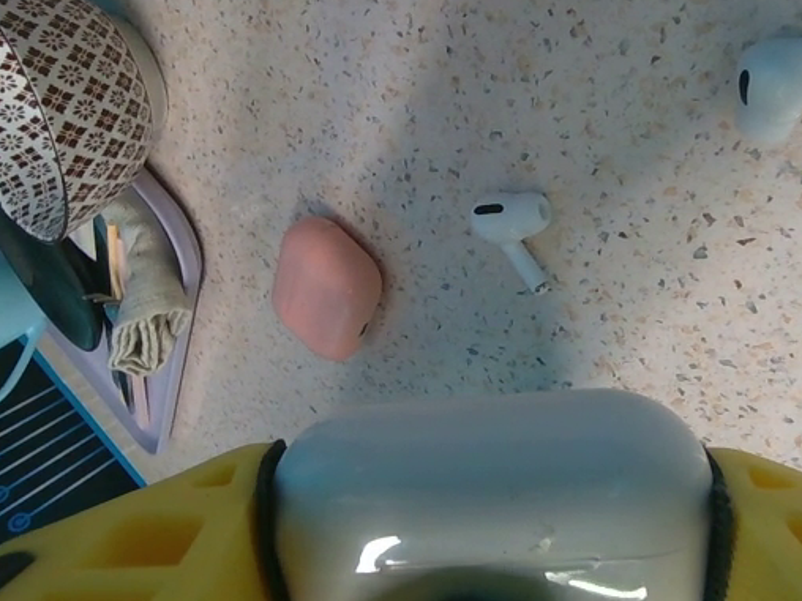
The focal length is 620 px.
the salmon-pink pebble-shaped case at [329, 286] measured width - 5 cm
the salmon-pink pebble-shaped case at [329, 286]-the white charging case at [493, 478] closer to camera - the white charging case
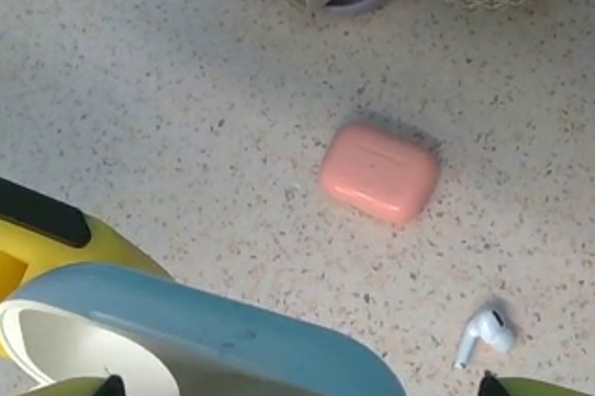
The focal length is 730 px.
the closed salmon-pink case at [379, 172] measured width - 6 cm
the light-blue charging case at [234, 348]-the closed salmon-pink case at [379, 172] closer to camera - the light-blue charging case
